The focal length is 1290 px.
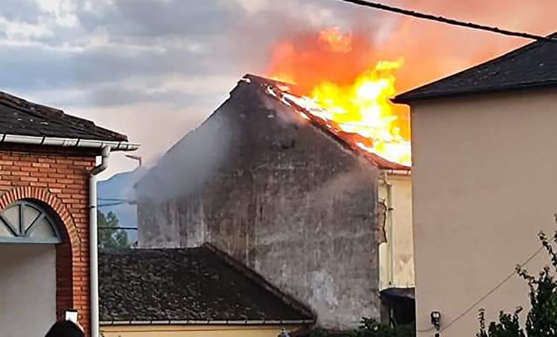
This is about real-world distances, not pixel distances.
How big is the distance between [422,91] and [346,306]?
9171mm

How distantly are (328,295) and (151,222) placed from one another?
6509mm

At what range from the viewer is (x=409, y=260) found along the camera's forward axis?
32.5 metres

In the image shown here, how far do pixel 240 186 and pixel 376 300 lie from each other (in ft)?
17.0

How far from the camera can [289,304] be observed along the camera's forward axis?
107ft

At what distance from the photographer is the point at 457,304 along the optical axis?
78.9 ft

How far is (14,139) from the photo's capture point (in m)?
15.1

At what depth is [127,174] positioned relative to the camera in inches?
1437

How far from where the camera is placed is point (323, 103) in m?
34.3

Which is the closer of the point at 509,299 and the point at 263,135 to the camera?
the point at 509,299

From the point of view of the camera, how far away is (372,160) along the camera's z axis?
31.7 meters

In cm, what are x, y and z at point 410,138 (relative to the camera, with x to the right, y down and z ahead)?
(302, -70, 2967)

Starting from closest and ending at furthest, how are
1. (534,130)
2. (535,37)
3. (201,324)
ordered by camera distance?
(535,37), (534,130), (201,324)

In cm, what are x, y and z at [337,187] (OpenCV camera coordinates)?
(149, 49, 3266)

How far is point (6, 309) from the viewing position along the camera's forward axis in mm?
16422

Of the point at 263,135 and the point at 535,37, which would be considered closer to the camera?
the point at 535,37

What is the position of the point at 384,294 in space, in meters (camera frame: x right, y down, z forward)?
(2.59, 3.10, 31.78)

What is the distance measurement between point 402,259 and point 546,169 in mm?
10092

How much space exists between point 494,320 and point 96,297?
29.4ft

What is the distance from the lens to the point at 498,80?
23.5 meters

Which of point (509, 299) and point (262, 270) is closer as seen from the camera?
point (509, 299)

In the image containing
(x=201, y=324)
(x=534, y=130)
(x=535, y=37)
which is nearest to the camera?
(x=535, y=37)

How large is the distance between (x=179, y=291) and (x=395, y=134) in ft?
22.4
